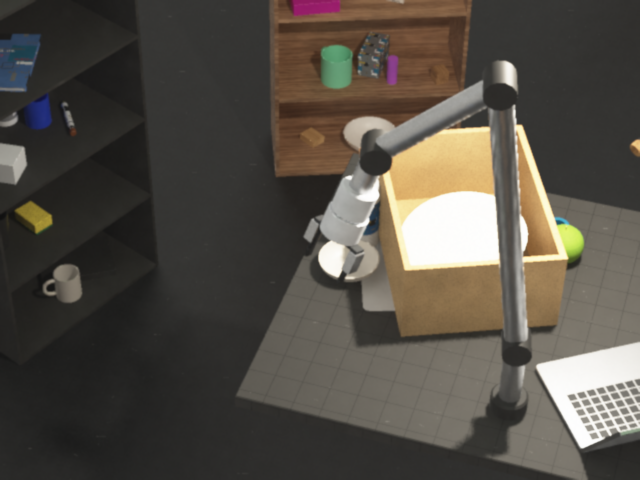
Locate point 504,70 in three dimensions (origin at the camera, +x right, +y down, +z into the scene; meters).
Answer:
(0.274, -0.252, 2.307)

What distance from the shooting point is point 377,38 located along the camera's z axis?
4.613m

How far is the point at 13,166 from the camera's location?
3805 millimetres

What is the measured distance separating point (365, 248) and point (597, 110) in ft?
6.892

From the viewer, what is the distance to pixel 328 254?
10.055ft

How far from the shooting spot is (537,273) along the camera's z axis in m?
2.849

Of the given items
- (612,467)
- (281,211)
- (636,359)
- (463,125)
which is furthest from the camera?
(463,125)

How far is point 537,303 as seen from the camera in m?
2.901

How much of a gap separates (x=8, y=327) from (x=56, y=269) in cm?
28.1

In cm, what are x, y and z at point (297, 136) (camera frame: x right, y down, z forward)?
(-7.0, -32.2, 483.1)

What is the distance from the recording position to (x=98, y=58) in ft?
12.462

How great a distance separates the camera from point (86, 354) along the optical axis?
13.576 feet

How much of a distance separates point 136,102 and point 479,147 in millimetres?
1210

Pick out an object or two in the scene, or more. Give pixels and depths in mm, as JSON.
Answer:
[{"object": "bowl", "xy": [337, 255], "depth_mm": 3074}]

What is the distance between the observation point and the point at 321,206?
4601mm

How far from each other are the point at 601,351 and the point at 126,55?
1623 mm

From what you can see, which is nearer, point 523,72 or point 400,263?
point 400,263

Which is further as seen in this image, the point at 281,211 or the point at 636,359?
the point at 281,211
